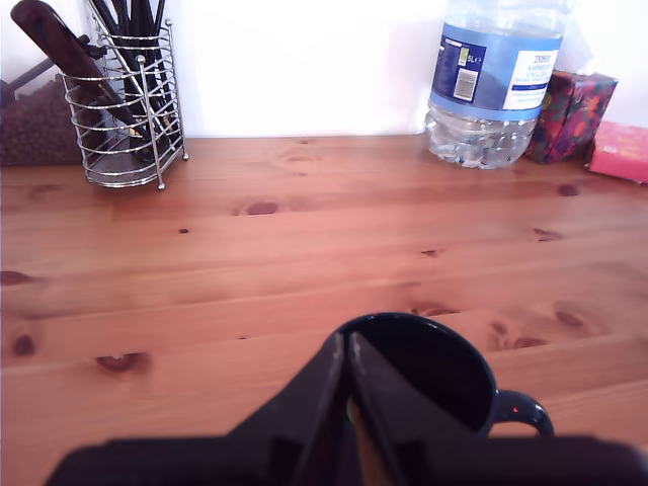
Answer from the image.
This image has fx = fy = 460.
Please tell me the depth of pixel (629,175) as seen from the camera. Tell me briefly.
Maybe 65.7 cm.

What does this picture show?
A gripper's dark fingers reach toward a dark mug on a wooden table, with a wire utensil holder, a large water bottle and boxes at the back.

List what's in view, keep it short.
Mug, gripper fingers, wire utensil holder, water bottle, boxes, wooden table

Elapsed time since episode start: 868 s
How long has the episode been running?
868 s

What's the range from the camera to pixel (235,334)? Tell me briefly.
Maybe 35.5 cm.

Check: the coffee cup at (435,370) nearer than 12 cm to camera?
no

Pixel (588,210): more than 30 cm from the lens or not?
yes

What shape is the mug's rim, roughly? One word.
Round

